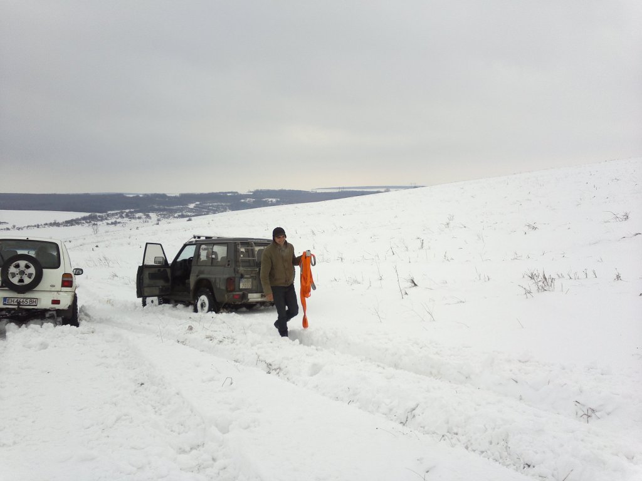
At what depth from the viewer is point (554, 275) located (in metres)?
8.52

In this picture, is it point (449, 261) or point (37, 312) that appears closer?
point (37, 312)

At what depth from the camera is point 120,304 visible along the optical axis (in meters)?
11.7

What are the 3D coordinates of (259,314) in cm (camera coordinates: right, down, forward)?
(-140, 169, 916)

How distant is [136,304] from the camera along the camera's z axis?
1162cm

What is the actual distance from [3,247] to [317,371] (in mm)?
7029

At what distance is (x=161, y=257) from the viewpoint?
10.5 metres

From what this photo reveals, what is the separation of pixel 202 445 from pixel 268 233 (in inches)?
972

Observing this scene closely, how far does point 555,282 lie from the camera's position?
312 inches

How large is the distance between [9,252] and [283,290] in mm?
5707

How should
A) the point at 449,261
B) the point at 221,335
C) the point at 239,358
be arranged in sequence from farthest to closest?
1. the point at 449,261
2. the point at 221,335
3. the point at 239,358

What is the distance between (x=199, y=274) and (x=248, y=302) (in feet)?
5.25

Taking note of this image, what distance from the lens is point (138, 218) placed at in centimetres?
7369

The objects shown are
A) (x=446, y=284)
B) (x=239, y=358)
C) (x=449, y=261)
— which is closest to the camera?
(x=239, y=358)

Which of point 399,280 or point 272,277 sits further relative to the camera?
point 399,280

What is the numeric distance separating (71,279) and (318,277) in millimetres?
6803

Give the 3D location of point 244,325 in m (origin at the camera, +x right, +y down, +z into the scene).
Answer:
(-1.50, 1.68, 7.93)

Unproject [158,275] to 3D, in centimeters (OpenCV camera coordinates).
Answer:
(-413, 90, 1023)

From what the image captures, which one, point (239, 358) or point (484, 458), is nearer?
point (484, 458)

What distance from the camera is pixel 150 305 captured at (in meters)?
11.3

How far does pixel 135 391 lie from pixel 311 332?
10.7ft

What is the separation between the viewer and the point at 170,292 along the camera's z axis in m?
10.5

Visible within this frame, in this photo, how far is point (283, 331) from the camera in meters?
7.10
